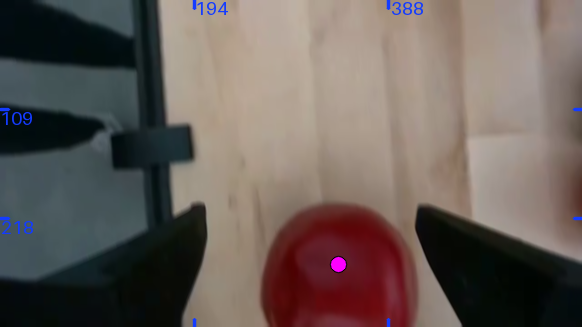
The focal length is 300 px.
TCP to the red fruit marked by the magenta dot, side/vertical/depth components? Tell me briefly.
1.1 centimetres right, 2.9 centimetres down and 0.8 centimetres forward to get there.
